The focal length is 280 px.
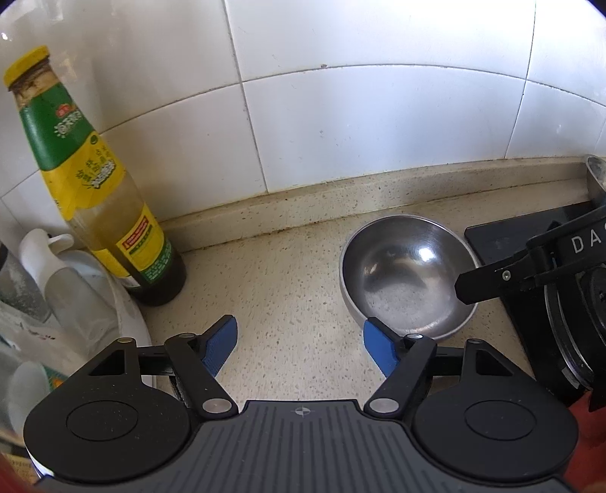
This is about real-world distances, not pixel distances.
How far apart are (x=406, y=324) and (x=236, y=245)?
19.7cm

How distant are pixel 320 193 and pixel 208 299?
156 mm

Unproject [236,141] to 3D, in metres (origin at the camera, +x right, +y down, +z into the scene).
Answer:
(-0.059, -0.104, 0.238)

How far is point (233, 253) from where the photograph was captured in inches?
11.91

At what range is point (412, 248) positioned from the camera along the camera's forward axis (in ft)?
0.750

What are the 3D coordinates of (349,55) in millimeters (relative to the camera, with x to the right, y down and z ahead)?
(40, -167, 190)

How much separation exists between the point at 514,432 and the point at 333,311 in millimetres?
209

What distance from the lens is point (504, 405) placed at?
5.1cm

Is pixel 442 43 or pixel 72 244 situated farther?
pixel 72 244

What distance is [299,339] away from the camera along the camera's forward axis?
0.774 ft

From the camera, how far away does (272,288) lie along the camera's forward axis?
0.271 meters

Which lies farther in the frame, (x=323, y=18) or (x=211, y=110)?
(x=211, y=110)

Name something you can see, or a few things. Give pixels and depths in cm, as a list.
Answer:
- tall sauce bottle (95, 190): 15.8 cm
- white tray (125, 326): 19.5 cm
- steel bowl (409, 281): 22.6 cm

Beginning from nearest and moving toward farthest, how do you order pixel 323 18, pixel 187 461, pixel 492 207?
pixel 187 461
pixel 323 18
pixel 492 207

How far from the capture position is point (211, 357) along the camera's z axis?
0.102 m

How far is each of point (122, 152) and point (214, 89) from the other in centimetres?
10.5

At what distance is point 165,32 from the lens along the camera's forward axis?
0.145 metres

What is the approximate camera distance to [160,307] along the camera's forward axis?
268 millimetres
